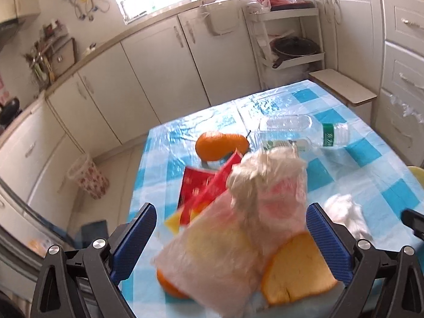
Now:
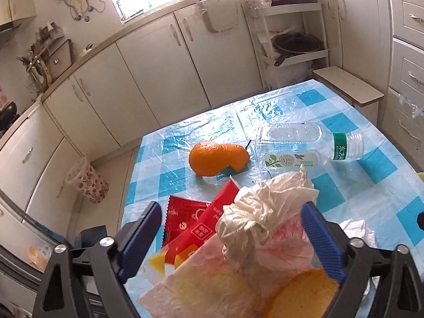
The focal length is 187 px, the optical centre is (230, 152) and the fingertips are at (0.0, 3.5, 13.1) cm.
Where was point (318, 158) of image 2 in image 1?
[309, 145]
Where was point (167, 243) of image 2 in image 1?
[182, 204]
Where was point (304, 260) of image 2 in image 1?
[298, 222]
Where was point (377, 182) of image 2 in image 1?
[362, 166]
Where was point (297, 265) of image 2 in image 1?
[292, 226]
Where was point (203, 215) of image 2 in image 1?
[213, 179]
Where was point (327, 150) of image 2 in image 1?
[317, 139]
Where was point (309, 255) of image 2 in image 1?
[302, 218]
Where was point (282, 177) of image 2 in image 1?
[277, 150]
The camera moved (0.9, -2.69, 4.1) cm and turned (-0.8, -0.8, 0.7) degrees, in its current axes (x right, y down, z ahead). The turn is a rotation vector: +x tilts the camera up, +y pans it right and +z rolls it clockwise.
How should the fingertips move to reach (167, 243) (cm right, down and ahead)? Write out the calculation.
Match in image 1: (182, 204)
Lens distortion: too large to triangulate
Depth ≈ 14.5 cm
Right of the camera ≈ -5.5 cm
Down from the camera ≈ 8.0 cm
Offset = (right, down, depth) − fingertips = (-5.5, 8.0, 14.5) − (0.0, 3.5, 13.1) = (-5.5, 4.5, 1.4) cm
Would the fingertips close on that exact spot? no
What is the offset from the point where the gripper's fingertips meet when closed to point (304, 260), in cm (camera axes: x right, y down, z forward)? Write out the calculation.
Match in image 1: (298, 222)
Lens distortion: too large to triangulate
Depth ≈ 13.8 cm
Right of the camera ≈ 6.7 cm
Down from the camera ≈ 9.7 cm
Offset = (right, down, depth) − fingertips = (6.7, 9.7, 13.8) − (0.0, 3.5, 13.1) = (6.7, 6.2, 0.7) cm
Would the fingertips close on that exact spot? no
